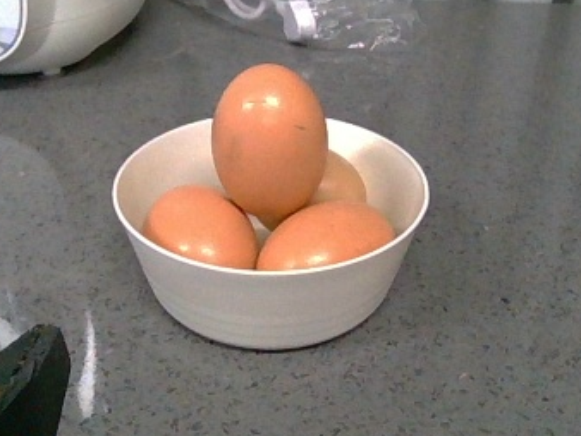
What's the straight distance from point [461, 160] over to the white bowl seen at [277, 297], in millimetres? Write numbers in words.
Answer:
One hundred ninety-three millimetres.
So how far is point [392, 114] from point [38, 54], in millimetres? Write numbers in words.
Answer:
Two hundred thirty-one millimetres.
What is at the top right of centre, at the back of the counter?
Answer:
Crumpled clear plastic with a white item
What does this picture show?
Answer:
A white bowl holding four brown eggs sits on a speckled grey countertop, with a white rounded object and some clear plastic behind it.
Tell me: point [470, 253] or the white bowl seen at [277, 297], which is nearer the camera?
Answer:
The white bowl seen at [277, 297].
